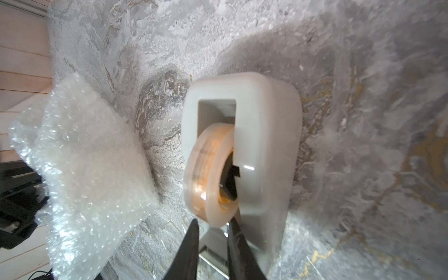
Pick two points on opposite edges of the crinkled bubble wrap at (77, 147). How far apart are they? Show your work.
Actual size ≈ 17.8 cm
Edge pixels: (58, 85), (112, 253)
Size in pixels = sqrt((112 - 58)^2 + (253 - 85)^2) = 176 px
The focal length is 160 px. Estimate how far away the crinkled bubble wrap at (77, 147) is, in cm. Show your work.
Depth = focal length * actual size / size in pixels = 160 * 17.8 / 176 = 16.2 cm
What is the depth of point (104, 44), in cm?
26.3
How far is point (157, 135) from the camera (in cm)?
19.3
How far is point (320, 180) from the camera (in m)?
0.094
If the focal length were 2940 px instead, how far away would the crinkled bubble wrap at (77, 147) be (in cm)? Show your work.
Depth = focal length * actual size / size in pixels = 2940 * 17.8 / 176 = 297.3 cm
